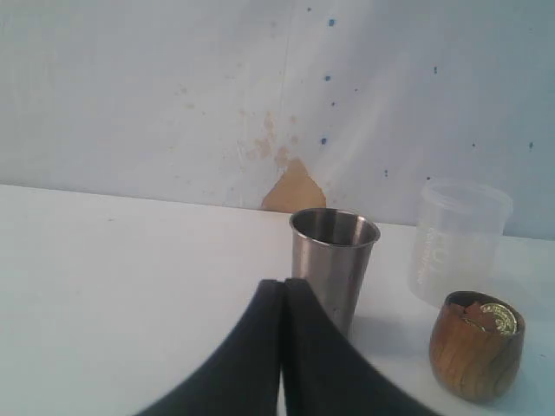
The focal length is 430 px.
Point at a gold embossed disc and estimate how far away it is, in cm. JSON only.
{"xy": [506, 321], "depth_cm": 38.0}
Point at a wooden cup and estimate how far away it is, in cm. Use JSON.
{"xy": [474, 361], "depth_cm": 37.4}
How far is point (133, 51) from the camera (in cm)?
68.9
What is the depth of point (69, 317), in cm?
44.0
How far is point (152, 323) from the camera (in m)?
0.44
